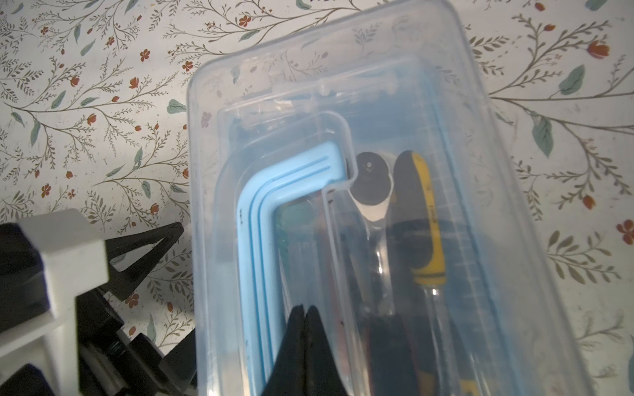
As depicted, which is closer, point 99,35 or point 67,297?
point 67,297

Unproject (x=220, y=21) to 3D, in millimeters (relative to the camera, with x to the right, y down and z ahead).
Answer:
(-111, -209, 288)

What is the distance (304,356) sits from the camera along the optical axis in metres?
0.067

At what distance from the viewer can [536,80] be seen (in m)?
0.203

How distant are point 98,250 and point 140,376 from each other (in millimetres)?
94

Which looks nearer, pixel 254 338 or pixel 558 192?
pixel 254 338

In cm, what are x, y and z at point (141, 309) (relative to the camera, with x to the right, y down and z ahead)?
(-17.5, 11.7, 23.7)

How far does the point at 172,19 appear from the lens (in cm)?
30.4

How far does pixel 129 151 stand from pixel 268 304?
0.956 feet

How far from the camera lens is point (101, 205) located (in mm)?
272

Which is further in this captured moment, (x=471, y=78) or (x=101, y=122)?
(x=101, y=122)

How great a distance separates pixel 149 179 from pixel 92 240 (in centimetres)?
19.0

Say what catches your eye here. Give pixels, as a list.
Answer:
- clear lid (377, 86)
- yellow-black tool handle (430, 212)

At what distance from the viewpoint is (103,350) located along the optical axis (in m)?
0.141

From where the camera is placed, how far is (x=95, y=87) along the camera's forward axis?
0.310 metres

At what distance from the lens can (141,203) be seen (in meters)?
0.261

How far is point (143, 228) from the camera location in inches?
10.02

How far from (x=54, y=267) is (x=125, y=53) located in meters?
0.339
